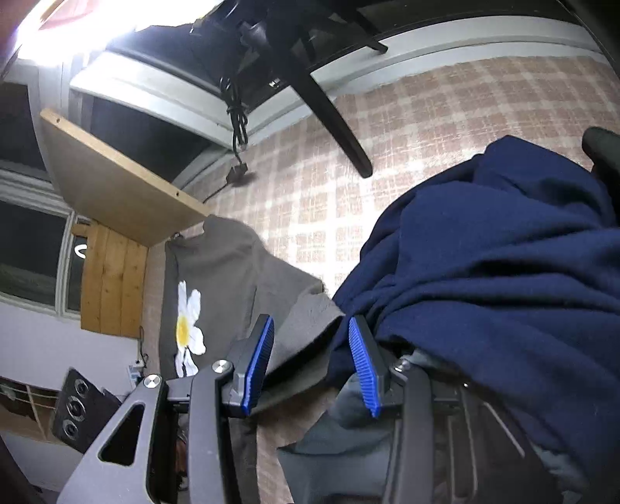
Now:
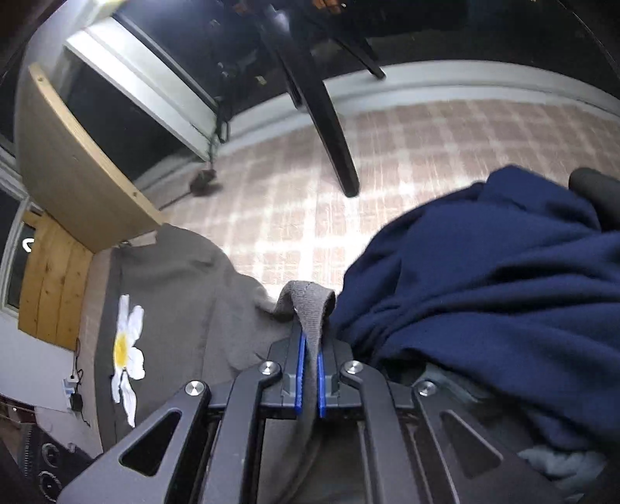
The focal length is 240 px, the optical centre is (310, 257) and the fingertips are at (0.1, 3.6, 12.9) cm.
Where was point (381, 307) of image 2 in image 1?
[382, 281]
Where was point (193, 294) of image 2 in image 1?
[242, 275]
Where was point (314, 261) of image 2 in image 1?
[337, 239]
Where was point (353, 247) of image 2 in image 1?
[369, 224]
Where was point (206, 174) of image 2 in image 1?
[237, 168]
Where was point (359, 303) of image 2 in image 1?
[363, 280]
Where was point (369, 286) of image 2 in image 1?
[373, 264]
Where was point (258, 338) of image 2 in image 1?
[294, 309]
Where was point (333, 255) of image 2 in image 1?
[352, 233]
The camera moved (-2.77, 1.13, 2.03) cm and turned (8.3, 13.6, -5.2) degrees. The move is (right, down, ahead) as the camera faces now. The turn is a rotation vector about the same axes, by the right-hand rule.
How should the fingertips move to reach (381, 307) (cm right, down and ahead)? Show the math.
Match in image 1: (382, 281)
Lens distortion: small
Without the rotation = (382, 281) rotated by (-8.3, -13.6, 5.2) degrees = (320, 319)
Disparity in x = 320 - 381 = -61 px
Pixels from centre = 320 - 310 = 10 px
Depth = (focal length * move right - pixels from centre * move ahead) / disparity = (240 * (-2.77) - 10 * 2.03) / (-61) = (-664.8 - 20.3) / (-61) = -685.1 / (-61) = 11.2 cm
Right of the camera ~ 3.5 cm
Down from the camera ~ 2.5 cm
From the fingertips = (right, down, depth) - fingertips = (3.5, 2.5, 11.2) - (0.1, 3.6, 12.9) = (3.4, -1.1, -1.7) cm
Is that point where the fingertips would close? maybe
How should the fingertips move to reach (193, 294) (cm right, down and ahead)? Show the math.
Match in image 1: (242, 275)
Lens distortion: too large to triangulate
Depth ~ 21.3 cm
Right of the camera ~ -11.5 cm
Down from the camera ~ 3.6 cm
From the fingertips = (right, down, depth) - fingertips = (-11.5, 3.6, 21.3) - (0.1, 3.6, 12.9) = (-11.6, 0.0, 8.4) cm
Is that point where the fingertips would close? no
